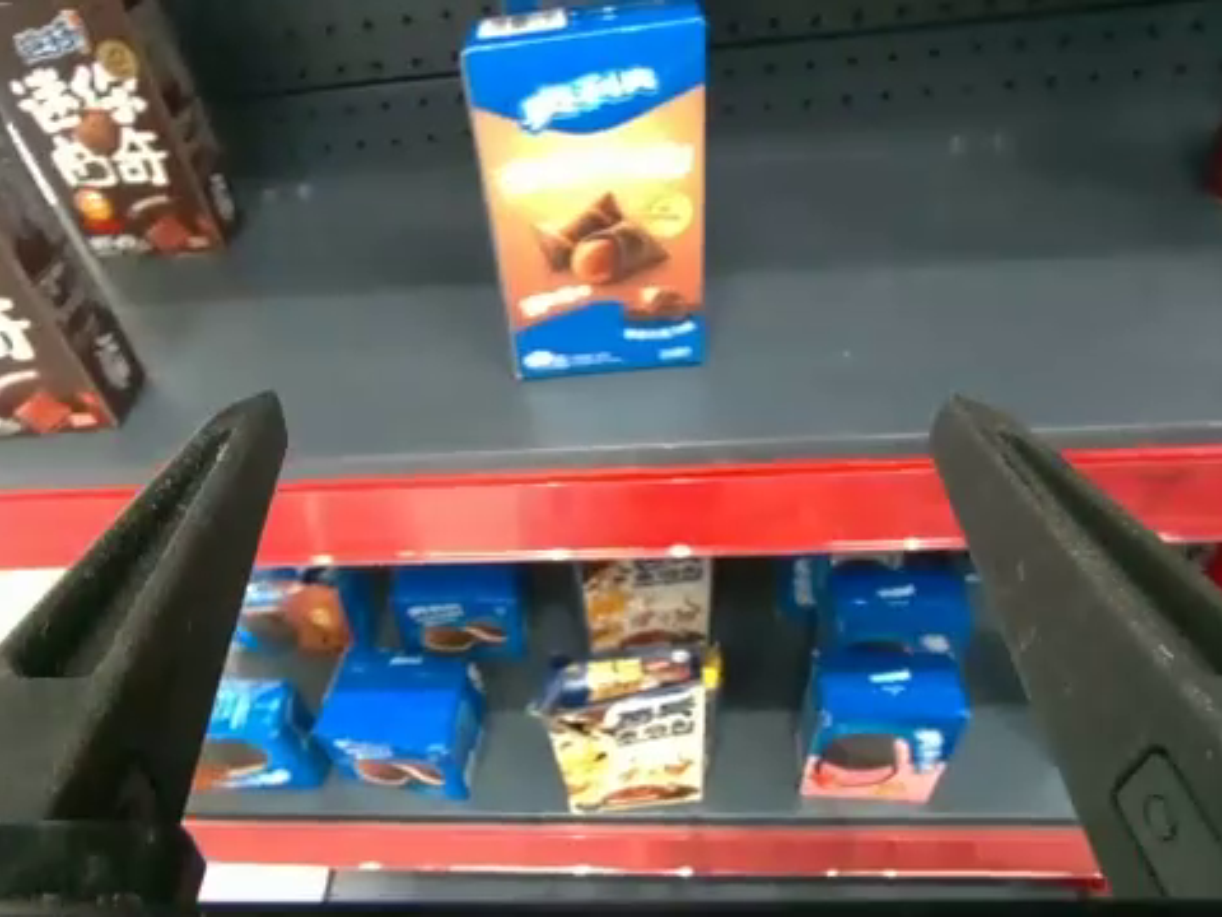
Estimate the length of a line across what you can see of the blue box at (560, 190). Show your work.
Real size ≈ 8.5 cm
Edge pixels: (484, 193), (703, 185)
Size in the image = sqrt((703 - 484)^2 + (193 - 185)^2) = 219 px
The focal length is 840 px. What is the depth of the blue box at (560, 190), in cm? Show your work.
Distance = focal length * real size / size in the image = 840 * 8.5 / 219 = 32.6 cm
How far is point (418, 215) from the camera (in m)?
0.52
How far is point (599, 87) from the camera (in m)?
0.30
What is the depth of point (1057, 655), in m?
0.09
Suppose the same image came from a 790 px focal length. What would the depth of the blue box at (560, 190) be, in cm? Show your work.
Distance = focal length * real size / size in the image = 790 * 8.5 / 219 = 30.7 cm
